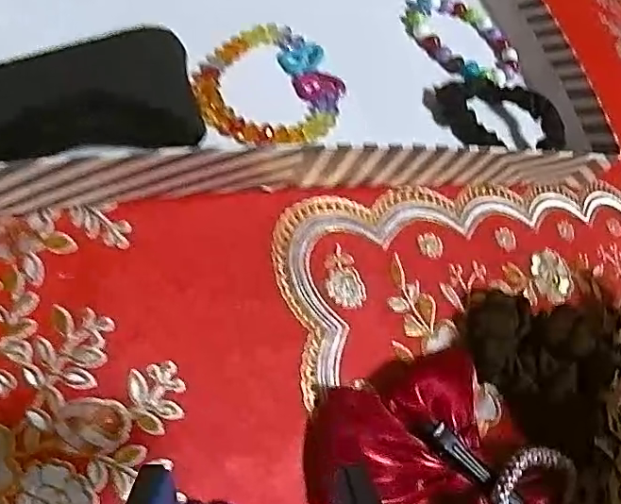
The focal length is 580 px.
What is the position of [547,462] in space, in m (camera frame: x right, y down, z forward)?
(0.099, 0.083, 0.212)

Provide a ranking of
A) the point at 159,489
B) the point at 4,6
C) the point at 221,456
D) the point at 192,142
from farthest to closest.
the point at 4,6 > the point at 192,142 > the point at 221,456 > the point at 159,489

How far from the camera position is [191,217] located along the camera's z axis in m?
0.228

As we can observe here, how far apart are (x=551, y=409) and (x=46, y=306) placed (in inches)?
8.30

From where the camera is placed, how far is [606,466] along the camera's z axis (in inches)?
8.15

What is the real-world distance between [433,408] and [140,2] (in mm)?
235

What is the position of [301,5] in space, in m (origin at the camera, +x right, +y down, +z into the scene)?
(-0.003, -0.136, 0.299)

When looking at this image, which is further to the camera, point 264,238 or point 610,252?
point 610,252

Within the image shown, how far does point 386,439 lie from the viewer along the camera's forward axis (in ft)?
0.648

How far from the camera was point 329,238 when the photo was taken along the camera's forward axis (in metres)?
0.244

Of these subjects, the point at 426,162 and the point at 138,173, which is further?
the point at 426,162

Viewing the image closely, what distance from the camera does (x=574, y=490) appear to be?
0.705 feet

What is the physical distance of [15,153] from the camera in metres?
0.192

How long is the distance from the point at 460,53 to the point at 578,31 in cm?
15.3

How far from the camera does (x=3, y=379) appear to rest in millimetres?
180

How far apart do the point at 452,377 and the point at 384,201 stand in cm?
8.5

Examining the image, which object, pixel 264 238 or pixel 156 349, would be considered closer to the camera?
pixel 156 349

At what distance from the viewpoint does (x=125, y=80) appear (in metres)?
0.206

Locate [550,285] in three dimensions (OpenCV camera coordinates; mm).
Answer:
(121, 14, 274)

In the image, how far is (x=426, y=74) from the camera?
0.304 m

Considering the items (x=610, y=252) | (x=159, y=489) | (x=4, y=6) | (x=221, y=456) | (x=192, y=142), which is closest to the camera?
(x=159, y=489)

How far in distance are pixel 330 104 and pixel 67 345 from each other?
16.0 cm

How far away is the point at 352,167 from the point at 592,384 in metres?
0.142
